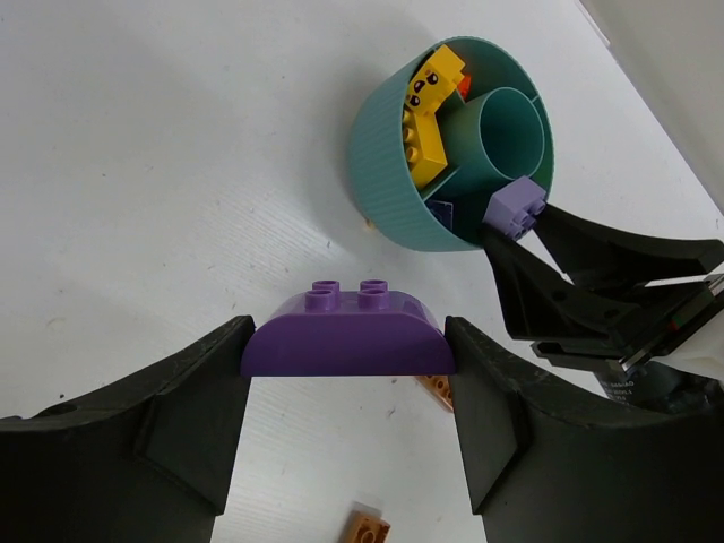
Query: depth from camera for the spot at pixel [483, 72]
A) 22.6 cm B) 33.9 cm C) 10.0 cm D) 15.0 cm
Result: B)
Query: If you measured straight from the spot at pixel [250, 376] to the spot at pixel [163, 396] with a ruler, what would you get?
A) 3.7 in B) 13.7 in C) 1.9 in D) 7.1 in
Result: C)
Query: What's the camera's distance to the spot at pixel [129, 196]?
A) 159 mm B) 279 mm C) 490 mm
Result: B)
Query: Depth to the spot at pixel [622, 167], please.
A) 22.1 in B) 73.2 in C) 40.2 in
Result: A)
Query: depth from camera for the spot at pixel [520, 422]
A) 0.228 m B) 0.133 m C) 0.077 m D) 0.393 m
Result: C)
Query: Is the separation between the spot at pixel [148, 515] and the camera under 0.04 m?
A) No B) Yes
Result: A)
